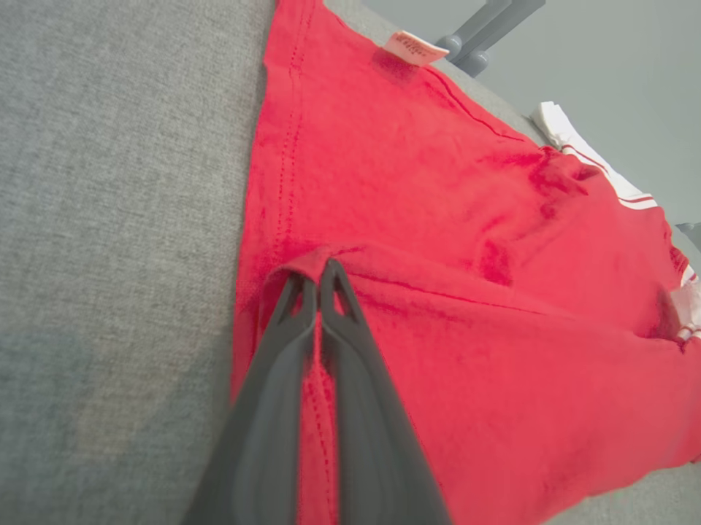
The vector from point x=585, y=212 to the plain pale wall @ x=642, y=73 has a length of 546 millimeters.
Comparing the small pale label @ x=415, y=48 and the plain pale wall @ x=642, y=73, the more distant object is the plain pale wall.
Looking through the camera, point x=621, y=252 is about 275 millimeters away.
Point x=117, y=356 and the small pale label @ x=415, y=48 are 194 millimeters apart.
